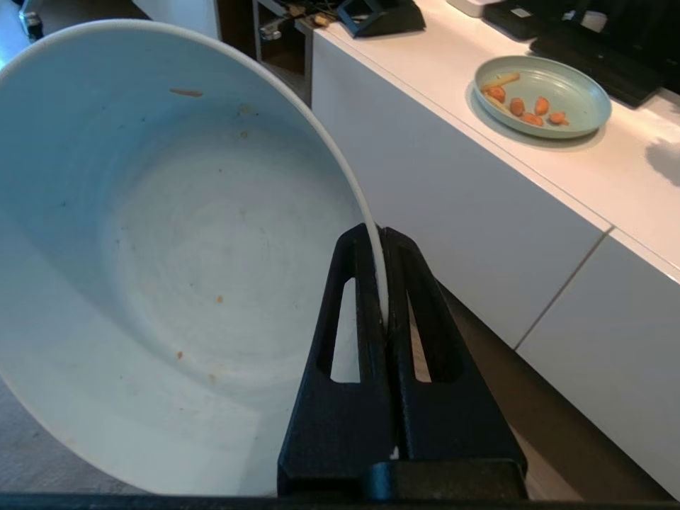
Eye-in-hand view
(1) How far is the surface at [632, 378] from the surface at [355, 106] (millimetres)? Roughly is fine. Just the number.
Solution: 589
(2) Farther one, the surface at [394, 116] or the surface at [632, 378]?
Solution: surface at [394, 116]
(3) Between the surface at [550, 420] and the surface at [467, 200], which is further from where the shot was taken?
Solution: surface at [550, 420]
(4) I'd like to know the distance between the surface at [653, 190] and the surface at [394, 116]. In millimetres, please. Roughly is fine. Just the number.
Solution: 372
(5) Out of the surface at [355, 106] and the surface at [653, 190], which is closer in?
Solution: surface at [653, 190]
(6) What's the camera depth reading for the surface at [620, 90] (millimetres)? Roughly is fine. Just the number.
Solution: 706
